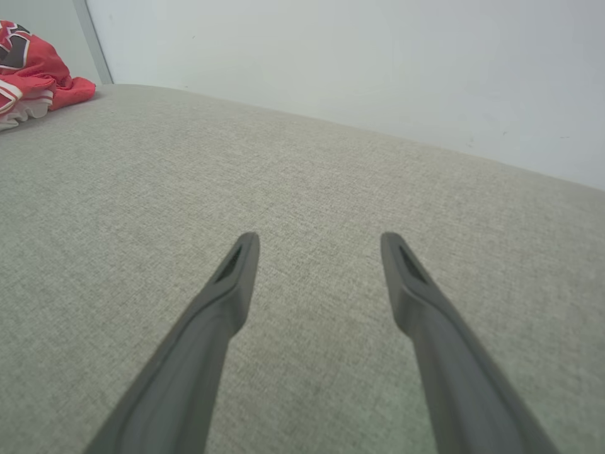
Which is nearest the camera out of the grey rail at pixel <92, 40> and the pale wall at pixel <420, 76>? the pale wall
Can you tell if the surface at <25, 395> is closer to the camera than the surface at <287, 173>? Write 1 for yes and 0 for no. 1
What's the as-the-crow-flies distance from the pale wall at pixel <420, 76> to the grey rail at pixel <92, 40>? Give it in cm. 89.3cm
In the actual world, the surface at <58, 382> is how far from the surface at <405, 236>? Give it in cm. 16.9cm
